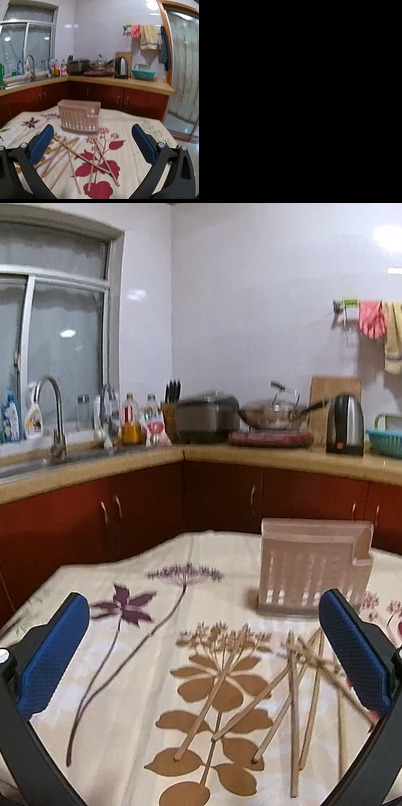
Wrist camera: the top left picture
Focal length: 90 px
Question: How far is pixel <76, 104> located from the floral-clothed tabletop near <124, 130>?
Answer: 277 mm.

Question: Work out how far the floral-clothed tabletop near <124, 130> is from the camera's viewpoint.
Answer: 461 mm.

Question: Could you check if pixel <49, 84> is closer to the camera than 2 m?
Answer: Yes.

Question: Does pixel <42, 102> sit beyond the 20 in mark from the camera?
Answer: Yes.

